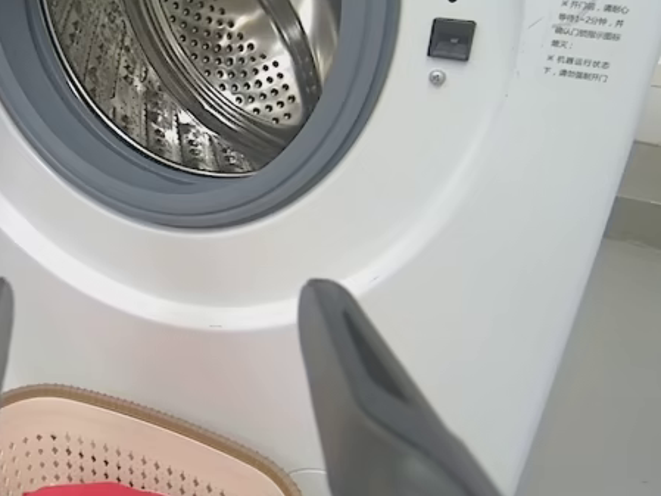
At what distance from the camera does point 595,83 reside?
0.406m

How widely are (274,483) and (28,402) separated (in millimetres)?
227

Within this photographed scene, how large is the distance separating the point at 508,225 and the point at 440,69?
0.097m

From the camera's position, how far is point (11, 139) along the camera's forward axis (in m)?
0.579

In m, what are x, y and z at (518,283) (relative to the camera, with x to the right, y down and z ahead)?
(0.104, 0.021, 0.467)

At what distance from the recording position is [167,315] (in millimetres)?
584

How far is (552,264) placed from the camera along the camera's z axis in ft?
1.494

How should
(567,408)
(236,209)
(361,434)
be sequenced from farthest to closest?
1. (567,408)
2. (236,209)
3. (361,434)

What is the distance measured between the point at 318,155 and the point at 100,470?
360 mm

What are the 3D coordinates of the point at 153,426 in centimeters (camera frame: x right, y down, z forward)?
(-15.0, 15.4, 60.9)

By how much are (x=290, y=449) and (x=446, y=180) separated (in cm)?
25.7

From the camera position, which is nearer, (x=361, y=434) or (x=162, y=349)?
(x=361, y=434)

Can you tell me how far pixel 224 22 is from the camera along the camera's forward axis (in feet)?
2.837

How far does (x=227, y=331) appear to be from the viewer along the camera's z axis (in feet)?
1.840

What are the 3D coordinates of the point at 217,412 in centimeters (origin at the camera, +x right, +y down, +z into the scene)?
(-9.5, 13.8, 60.5)

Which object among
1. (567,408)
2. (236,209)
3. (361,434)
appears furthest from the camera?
(567,408)

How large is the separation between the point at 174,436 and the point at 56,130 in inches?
10.98

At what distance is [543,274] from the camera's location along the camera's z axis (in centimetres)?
46.0

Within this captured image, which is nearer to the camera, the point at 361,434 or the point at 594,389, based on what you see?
the point at 361,434

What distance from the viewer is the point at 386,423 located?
86 millimetres

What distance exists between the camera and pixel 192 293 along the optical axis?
581mm

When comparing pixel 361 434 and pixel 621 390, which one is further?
pixel 621 390

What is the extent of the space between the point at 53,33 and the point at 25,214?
16.7 cm
